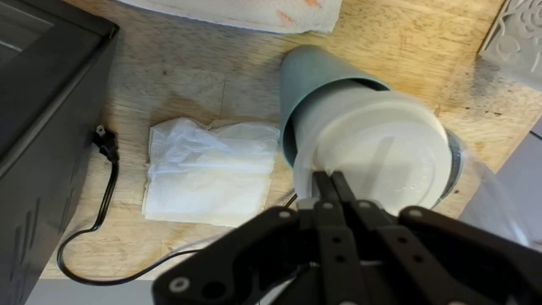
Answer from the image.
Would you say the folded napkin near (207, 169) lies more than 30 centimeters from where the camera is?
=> yes
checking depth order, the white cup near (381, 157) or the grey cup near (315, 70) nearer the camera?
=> The white cup is nearer.
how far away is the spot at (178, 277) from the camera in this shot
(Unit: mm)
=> About 88 millimeters.
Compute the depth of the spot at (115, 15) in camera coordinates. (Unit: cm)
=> It's about 27 centimeters away.
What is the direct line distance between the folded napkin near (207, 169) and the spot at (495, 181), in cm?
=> Just about 41 centimeters.
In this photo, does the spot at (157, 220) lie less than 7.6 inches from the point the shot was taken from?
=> no
